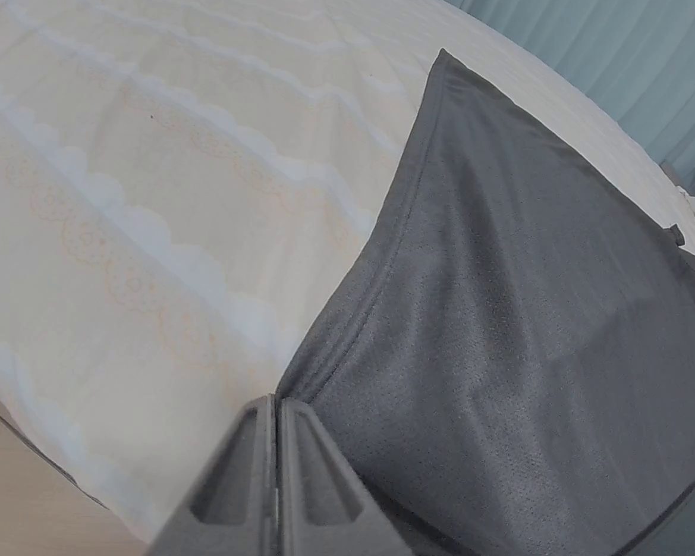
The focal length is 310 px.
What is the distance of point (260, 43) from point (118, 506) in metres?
0.307

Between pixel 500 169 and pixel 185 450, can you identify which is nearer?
pixel 185 450

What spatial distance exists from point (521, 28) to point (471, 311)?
1645 millimetres

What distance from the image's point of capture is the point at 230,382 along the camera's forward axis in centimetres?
9.4

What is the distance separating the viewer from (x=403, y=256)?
141 mm

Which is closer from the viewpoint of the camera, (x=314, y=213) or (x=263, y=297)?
(x=263, y=297)

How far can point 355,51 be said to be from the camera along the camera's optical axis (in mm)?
256

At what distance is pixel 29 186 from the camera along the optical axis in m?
0.086

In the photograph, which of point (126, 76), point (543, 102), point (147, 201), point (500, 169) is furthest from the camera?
point (543, 102)

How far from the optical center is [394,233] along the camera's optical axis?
148 millimetres

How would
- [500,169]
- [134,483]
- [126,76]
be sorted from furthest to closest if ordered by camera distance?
[500,169] > [126,76] > [134,483]

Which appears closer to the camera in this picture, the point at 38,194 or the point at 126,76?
the point at 38,194

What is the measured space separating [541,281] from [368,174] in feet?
0.387

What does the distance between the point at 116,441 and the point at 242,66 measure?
0.752 feet

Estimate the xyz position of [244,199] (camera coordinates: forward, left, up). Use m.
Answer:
(0.128, 0.045, 0.035)

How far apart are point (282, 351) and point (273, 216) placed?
0.192 ft

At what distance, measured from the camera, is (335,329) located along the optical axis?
11.4 cm

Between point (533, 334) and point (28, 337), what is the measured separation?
0.217 meters

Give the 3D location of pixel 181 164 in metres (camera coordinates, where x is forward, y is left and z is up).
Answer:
(0.122, 0.076, 0.052)

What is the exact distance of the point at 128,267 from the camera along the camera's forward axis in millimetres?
94

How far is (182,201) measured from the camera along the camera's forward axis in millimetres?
115

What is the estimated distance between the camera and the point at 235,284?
109 mm

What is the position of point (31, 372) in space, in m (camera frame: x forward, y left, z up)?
(0.067, 0.102, -0.036)
